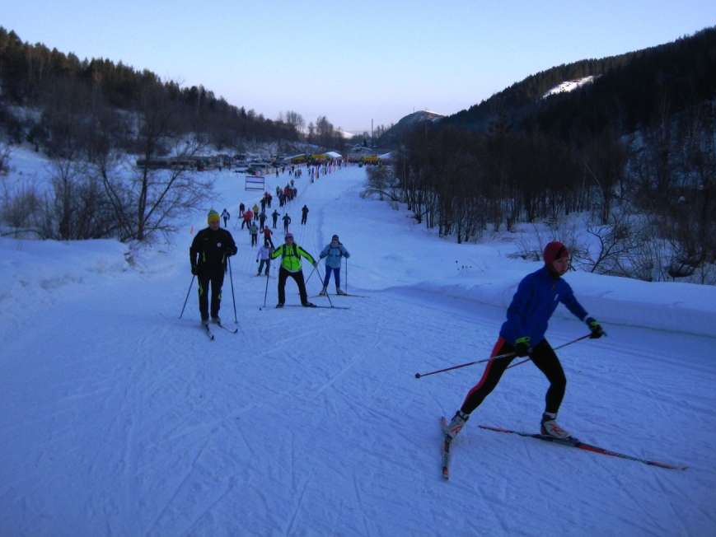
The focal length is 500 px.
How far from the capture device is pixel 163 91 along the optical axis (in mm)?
22012

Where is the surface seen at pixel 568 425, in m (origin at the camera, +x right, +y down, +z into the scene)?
(2.14, 1.60, 5.08)

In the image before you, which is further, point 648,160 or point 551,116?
point 551,116

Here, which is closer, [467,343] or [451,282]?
[467,343]

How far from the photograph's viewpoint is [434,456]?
4450 millimetres

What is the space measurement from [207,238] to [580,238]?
2812cm

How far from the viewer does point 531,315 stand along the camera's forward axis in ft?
14.4

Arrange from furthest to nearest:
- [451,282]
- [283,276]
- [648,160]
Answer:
[648,160] > [451,282] > [283,276]

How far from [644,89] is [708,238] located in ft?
193

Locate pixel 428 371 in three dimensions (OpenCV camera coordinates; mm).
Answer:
(982, 1449, 6979)

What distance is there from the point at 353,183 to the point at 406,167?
1024 inches

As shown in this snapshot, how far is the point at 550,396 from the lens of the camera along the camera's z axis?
4542mm

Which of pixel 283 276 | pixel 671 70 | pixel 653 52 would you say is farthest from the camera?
pixel 653 52

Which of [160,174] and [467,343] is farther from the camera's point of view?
[160,174]

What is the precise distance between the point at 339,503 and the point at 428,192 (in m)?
40.8

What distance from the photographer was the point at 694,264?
15232 millimetres

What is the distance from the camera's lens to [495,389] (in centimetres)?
620

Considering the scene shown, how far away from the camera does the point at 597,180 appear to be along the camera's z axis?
148 feet

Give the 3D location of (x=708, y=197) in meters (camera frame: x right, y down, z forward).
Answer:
(11.98, -2.44, 17.08)

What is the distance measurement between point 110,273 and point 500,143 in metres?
38.8

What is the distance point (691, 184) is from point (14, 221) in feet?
95.4

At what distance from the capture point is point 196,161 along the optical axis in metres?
25.3

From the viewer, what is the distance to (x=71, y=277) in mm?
12451
